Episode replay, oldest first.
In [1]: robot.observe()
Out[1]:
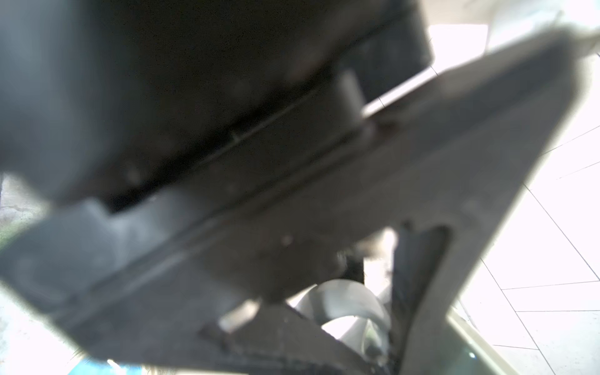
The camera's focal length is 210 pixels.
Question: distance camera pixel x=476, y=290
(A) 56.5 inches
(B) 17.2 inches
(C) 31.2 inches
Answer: (B)

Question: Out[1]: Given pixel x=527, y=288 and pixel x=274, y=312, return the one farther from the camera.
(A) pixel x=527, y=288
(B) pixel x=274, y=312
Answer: (A)

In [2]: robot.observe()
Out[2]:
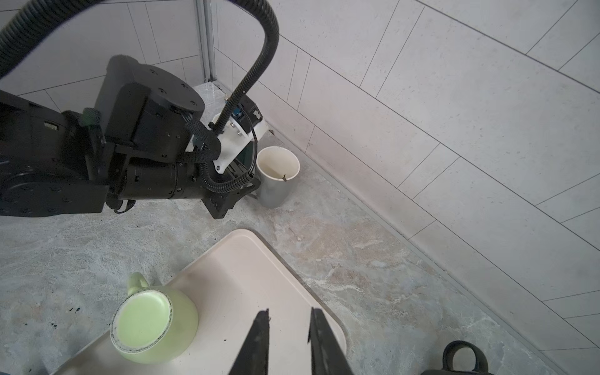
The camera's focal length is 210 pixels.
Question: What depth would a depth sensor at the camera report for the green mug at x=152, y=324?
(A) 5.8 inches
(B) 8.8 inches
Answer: (B)

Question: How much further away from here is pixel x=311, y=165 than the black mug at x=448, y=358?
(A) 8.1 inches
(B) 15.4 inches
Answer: (A)

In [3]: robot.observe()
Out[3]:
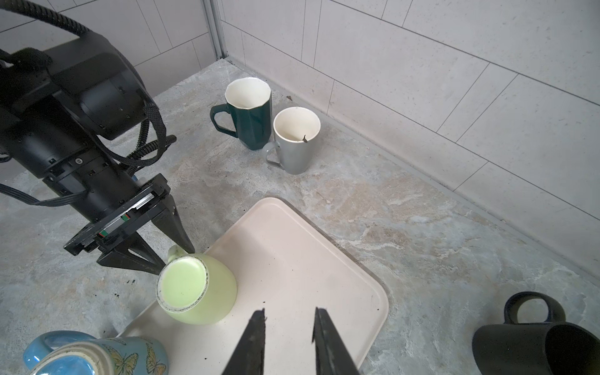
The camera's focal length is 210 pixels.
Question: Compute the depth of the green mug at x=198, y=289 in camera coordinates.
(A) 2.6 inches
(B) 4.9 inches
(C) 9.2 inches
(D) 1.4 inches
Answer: (C)

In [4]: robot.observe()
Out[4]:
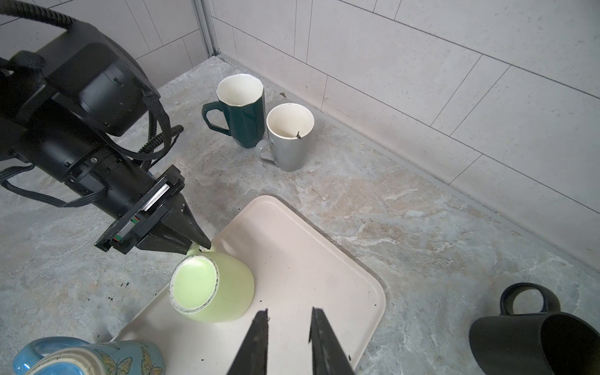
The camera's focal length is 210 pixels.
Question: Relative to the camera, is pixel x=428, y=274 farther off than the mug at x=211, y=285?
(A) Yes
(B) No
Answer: (A)

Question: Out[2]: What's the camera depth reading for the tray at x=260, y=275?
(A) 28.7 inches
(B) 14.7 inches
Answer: (B)

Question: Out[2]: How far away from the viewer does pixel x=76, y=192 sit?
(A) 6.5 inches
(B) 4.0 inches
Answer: (A)

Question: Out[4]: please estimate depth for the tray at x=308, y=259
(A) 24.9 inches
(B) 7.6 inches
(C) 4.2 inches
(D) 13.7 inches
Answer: (D)

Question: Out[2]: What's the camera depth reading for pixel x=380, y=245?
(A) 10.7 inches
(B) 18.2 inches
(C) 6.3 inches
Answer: (B)

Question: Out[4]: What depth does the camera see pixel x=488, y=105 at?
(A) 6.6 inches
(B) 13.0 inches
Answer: (B)

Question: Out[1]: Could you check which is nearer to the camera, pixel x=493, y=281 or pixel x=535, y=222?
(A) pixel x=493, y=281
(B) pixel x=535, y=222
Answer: (B)

